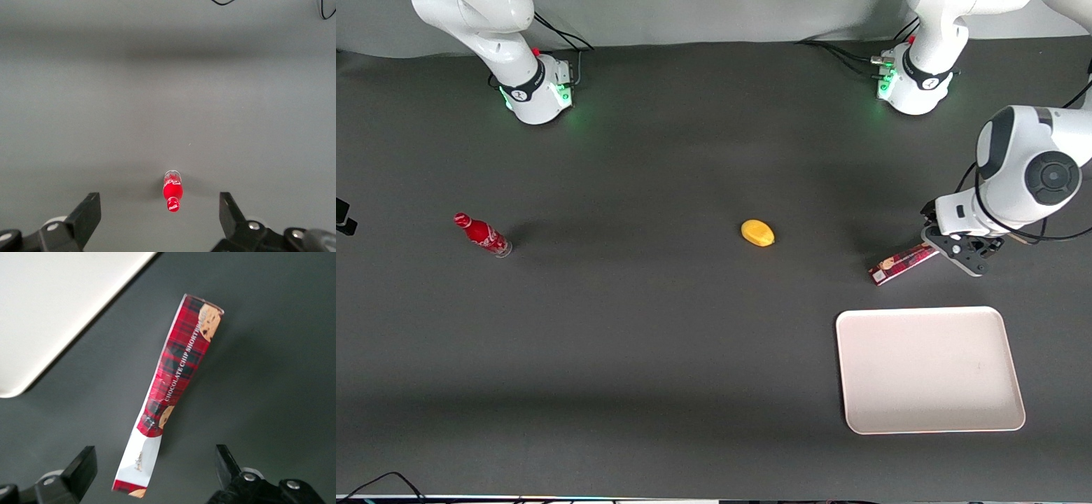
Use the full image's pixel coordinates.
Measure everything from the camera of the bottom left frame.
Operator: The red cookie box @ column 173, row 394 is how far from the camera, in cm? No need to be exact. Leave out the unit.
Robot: 20
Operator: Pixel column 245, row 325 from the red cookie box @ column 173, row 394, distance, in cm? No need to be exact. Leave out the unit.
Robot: 15
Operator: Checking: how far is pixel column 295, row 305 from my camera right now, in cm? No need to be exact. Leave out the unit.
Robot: 26
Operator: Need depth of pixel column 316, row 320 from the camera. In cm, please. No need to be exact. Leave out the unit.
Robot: 27
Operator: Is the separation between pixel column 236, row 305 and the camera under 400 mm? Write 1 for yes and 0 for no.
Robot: 1
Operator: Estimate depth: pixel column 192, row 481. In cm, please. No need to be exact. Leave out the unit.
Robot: 33
